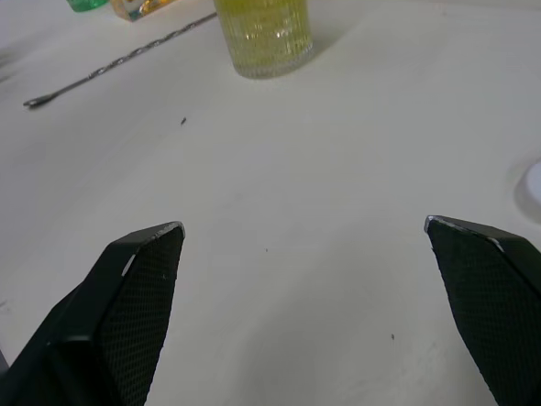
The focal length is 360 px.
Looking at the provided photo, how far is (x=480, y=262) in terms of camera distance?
0.253 ft

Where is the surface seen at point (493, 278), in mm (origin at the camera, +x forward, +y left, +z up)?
(73, -45, -15)

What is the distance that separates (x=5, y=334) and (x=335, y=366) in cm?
15.9

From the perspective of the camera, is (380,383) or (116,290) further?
(380,383)

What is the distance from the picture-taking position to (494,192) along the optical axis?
0.175 meters

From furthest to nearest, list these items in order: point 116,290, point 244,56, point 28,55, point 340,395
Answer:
point 28,55
point 244,56
point 340,395
point 116,290

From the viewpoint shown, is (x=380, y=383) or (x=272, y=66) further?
(x=272, y=66)

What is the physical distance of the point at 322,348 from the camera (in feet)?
0.462

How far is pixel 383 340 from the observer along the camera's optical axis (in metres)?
0.138

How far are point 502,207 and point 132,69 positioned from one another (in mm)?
337

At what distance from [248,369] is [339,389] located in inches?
1.38

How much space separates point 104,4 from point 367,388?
0.606 meters

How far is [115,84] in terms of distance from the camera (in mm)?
339

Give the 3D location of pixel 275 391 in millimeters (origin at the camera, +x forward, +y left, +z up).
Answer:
(133, -2, -70)

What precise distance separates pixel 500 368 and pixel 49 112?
37.5 centimetres

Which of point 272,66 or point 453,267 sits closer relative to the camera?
point 453,267

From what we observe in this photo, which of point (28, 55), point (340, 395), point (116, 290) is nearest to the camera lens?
point (116, 290)

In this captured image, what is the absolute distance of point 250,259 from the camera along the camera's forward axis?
175 mm

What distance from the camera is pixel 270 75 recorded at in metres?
0.279

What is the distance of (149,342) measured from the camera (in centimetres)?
7.5

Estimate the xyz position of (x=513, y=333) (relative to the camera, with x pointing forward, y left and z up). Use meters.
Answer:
(0.068, -0.046, -0.025)

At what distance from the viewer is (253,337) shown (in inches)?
5.78

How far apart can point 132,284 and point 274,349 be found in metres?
0.091
